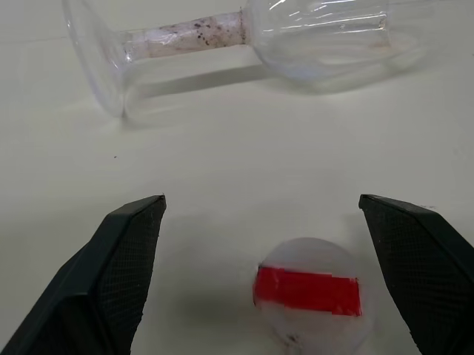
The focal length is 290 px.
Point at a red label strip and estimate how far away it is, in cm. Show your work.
Position in the image: (321, 292)
Opposite edges: (255, 283), (359, 298)
Apparent size = √((359 − 255)² + (298 − 283)²) = 105 px
Actual size ≈ 3.1 cm
Distance = focal length × actual size ÷ apparent size = 290 × 3.1 ÷ 105 = 8.6 cm
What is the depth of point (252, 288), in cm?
9.7
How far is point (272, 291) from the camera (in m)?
0.090
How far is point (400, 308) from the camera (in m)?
0.078
